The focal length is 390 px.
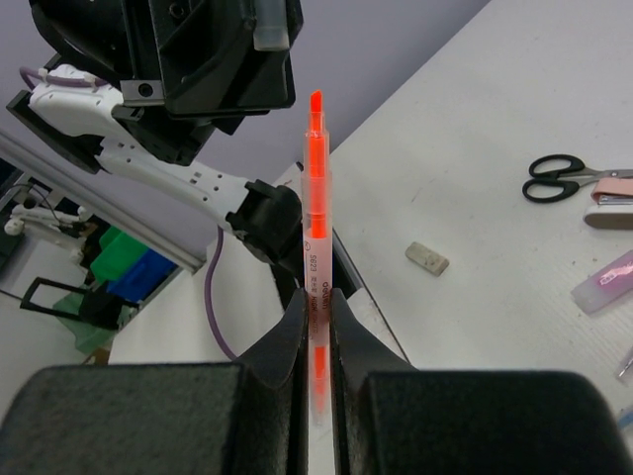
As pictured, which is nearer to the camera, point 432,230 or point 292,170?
point 432,230

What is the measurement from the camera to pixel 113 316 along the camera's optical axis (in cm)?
182.7

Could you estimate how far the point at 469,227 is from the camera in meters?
0.433

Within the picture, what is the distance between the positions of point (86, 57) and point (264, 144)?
523 millimetres

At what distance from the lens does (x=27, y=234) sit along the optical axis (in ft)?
4.290

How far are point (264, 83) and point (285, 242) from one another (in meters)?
0.336

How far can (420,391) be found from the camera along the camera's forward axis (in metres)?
0.033

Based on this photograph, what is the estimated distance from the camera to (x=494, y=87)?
1.752 ft

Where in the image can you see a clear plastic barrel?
[315, 198]

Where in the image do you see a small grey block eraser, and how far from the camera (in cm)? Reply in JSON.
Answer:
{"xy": [427, 257], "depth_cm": 43.4}

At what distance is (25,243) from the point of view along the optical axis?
2749mm

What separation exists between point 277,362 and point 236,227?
0.396 metres

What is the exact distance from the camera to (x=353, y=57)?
70.1 cm

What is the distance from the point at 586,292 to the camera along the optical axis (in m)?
0.309

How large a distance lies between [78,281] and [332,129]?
2.333m

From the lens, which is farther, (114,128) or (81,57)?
(114,128)

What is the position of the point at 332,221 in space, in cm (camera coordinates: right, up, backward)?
(1.3, 3.5, -61.1)

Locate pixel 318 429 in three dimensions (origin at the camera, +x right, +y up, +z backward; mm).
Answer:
(-6, -198, -411)

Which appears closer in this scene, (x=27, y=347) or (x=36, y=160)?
(x=36, y=160)
